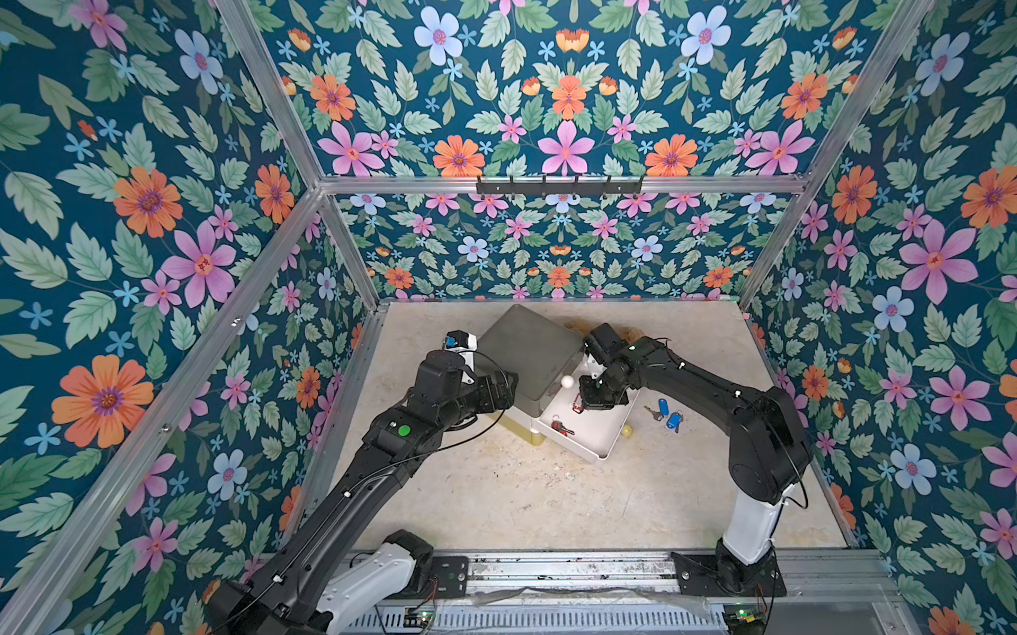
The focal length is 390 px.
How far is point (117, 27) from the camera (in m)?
0.53
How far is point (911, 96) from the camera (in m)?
0.71
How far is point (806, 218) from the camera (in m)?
0.99
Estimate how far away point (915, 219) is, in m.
0.70
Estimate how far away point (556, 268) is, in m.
1.18
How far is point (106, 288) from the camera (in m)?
0.52
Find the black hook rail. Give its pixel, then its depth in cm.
(543, 187), 94.2 cm
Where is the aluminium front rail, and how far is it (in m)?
(522, 591), 0.738 m
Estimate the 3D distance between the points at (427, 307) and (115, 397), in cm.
76.0
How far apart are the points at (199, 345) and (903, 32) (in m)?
1.34
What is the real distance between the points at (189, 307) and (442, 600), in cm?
67.6
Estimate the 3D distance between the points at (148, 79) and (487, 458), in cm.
87.5
